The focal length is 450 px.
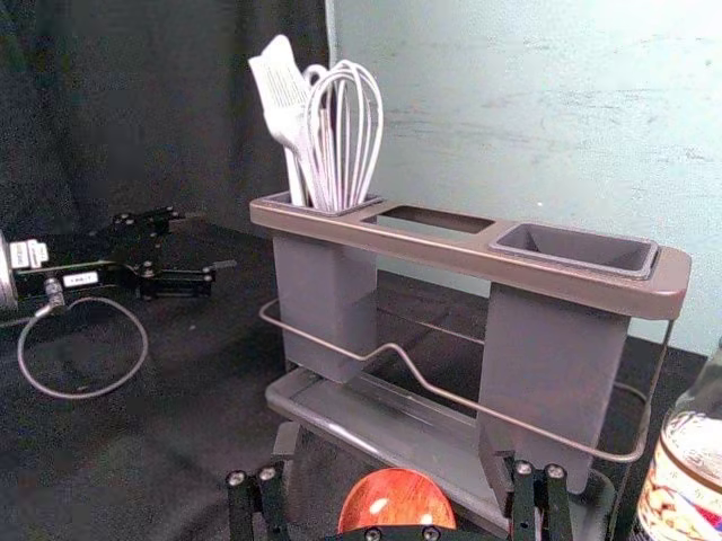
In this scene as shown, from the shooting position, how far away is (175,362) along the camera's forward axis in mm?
401

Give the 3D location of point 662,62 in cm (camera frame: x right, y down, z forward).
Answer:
(39.7, -27.5, 57.7)

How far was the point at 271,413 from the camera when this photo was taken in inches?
13.39

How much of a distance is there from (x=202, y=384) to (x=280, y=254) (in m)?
0.153

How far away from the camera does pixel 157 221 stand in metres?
0.387

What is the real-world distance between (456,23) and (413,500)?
719mm

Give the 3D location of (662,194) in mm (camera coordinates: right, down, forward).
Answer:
(431, -110, 626)

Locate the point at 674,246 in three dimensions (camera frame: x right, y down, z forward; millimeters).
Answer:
(456, -37, 640)

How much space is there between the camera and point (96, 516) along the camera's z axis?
0.264 m

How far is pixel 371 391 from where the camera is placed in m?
0.352

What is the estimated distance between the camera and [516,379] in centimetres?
21.7

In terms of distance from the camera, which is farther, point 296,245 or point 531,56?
point 531,56

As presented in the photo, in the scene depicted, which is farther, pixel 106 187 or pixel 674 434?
pixel 106 187

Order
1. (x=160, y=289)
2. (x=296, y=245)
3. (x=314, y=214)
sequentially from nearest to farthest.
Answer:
1. (x=314, y=214)
2. (x=296, y=245)
3. (x=160, y=289)

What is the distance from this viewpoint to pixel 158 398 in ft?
1.168

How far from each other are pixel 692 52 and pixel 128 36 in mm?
788

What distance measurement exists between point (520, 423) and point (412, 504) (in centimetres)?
7.4

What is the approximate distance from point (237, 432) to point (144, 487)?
0.067 meters

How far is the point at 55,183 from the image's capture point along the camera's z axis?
665 mm

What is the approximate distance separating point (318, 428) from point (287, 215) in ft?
0.496

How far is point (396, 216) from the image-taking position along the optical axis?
28.0 centimetres

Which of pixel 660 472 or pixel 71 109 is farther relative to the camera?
pixel 71 109

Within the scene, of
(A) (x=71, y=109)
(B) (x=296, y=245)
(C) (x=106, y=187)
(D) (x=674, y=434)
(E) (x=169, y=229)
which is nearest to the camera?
(D) (x=674, y=434)
